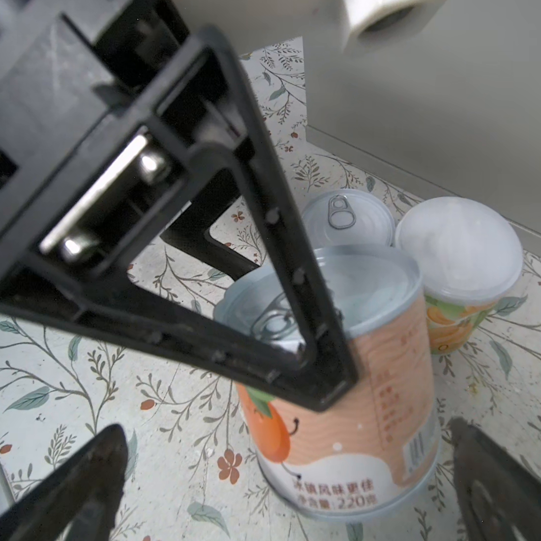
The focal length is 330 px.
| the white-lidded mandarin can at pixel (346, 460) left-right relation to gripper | right |
